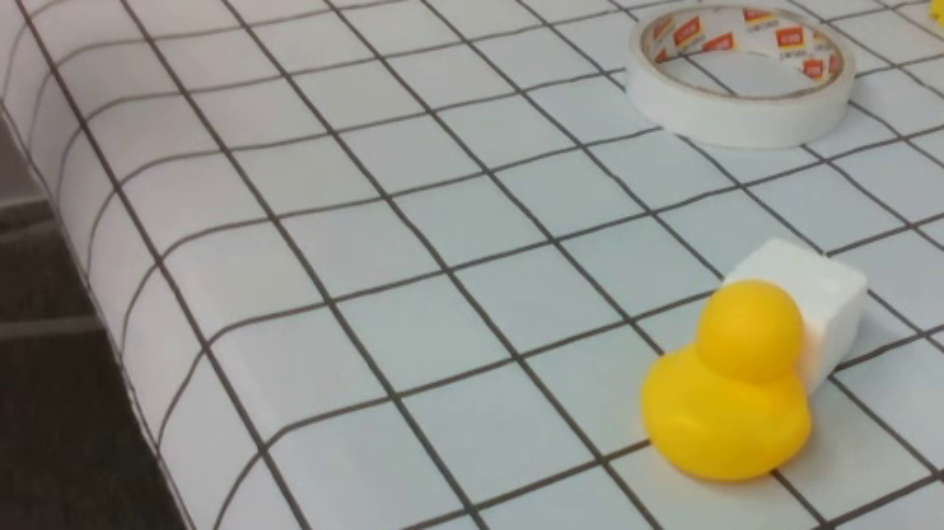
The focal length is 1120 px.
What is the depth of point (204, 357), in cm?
32.2
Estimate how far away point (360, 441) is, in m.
0.30
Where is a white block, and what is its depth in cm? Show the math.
Position in the image: (812, 305)
Edge pixels: (765, 243), (849, 350)
Span in the image = sqrt((849 - 765)**2 + (350 - 243)**2) = 136 px
Actual span ~ 4.0 cm
Distance = focal length * actual span / span in the image = 1120 * 4.0 / 136 = 32.9 cm
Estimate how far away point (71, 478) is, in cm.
107.0
